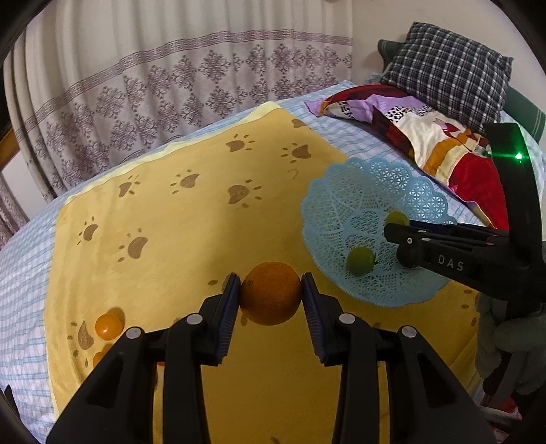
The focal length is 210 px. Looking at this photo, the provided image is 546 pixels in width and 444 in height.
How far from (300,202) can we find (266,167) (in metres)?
0.11

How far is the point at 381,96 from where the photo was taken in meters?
0.40

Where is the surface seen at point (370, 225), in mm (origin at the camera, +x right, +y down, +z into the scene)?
(142, 0, 276)

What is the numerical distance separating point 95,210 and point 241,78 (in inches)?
29.34

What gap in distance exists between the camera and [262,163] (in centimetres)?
38.9

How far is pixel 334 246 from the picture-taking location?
0.26 meters

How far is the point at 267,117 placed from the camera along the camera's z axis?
476 mm

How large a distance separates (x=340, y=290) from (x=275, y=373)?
0.389ft

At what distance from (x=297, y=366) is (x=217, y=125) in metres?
0.57

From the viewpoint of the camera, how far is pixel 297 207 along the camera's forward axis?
0.31 meters

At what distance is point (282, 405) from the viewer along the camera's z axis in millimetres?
150

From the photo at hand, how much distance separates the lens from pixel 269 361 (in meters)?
0.18

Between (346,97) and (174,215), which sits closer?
(174,215)

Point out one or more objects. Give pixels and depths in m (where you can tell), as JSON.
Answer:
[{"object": "basket", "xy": [358, 191], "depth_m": 0.296}, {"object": "green fruit", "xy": [360, 260], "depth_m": 0.225}, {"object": "plaid pillow", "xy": [446, 72]}, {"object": "patterned curtain", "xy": [153, 79], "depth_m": 0.547}, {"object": "yellow paw-print towel", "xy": [191, 225], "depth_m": 0.309}]

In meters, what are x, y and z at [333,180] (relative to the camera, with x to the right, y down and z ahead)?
(0.090, -0.064, 0.286)

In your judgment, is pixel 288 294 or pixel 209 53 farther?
pixel 209 53

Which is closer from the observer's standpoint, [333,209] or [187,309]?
[187,309]

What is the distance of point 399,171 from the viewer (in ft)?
0.87
